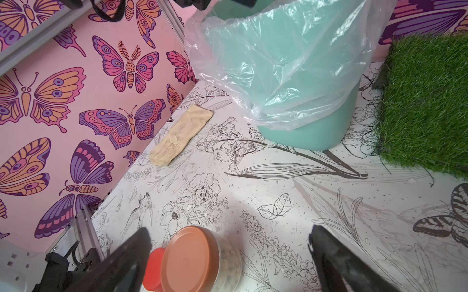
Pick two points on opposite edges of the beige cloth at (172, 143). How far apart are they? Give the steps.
Real size: about 24.7 cm
Edge pixels: (153, 165), (203, 108)
Size in the image = sqrt((203 - 153)^2 + (165 - 108)^2) = 76 px
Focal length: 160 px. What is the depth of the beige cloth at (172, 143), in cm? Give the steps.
Depth = focal length * real size / size in the image = 160 * 24.7 / 76 = 52.0 cm
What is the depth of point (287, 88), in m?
0.197
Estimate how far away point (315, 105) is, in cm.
22.0
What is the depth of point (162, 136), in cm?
62.9
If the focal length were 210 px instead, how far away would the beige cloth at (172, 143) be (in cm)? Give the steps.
Depth = focal length * real size / size in the image = 210 * 24.7 / 76 = 68.2 cm
